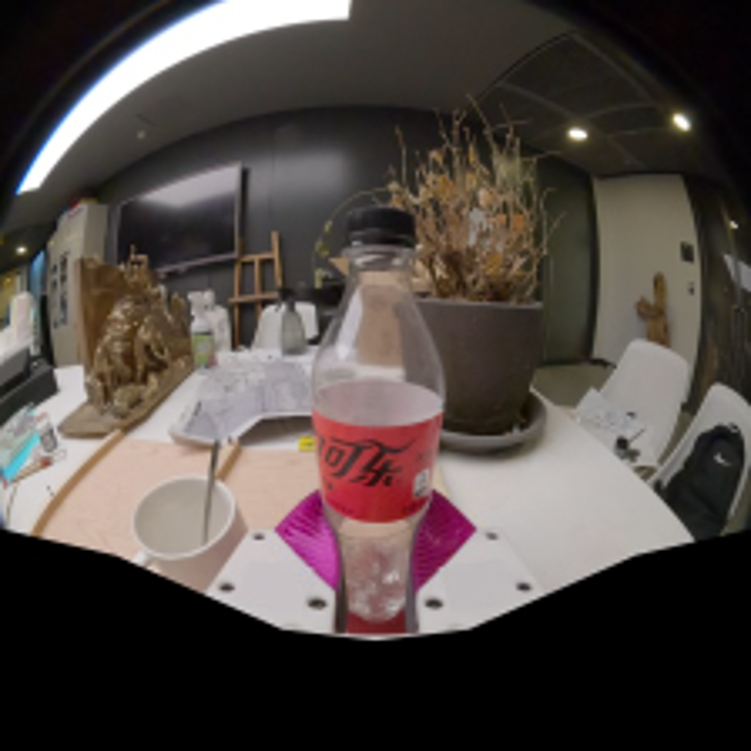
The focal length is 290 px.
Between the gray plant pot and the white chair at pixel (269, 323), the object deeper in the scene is the white chair.
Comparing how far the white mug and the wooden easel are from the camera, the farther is the wooden easel.
